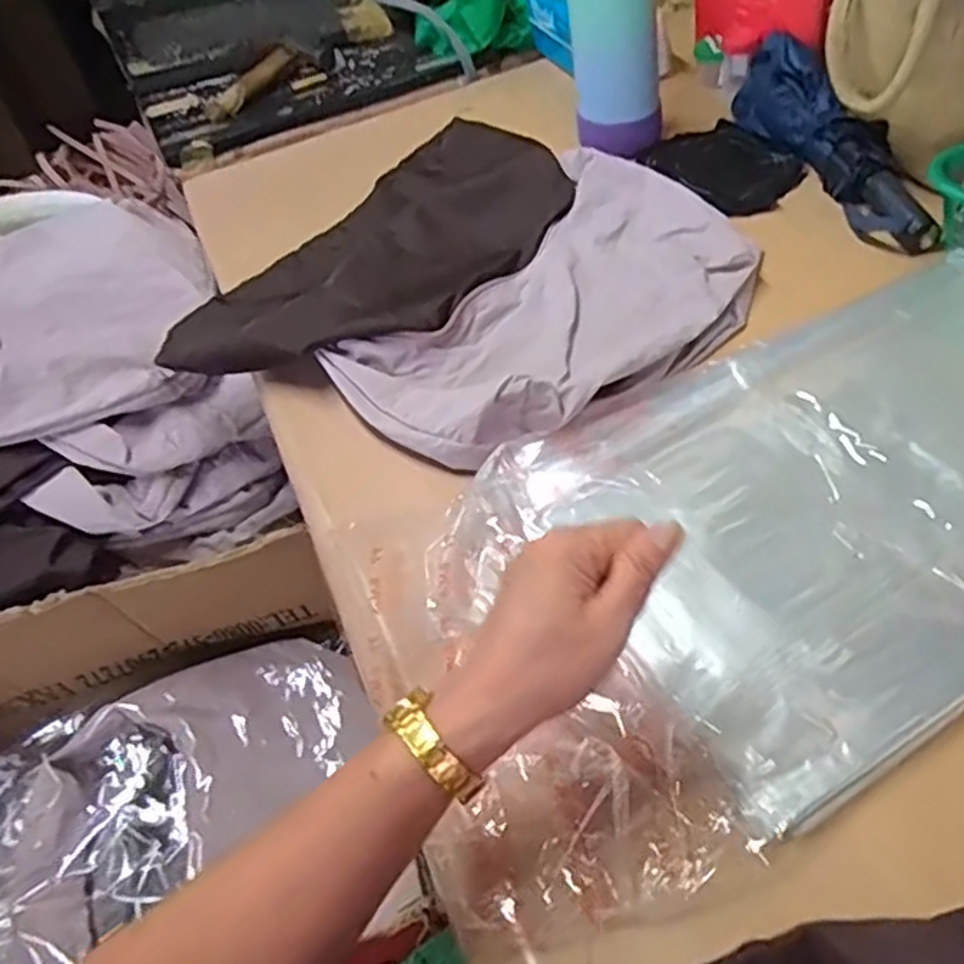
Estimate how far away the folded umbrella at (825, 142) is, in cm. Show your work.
Edge pixels: (748, 61), (939, 240)
Actual size ≈ 25.5 cm
Size in pixels = √((939 - 748)² + (240 - 61)²) = 262 px
Focal length ≈ 800 px
Depth = focal length × actual size / size in pixels = 800 × 25.5 / 262 = 77.9 cm
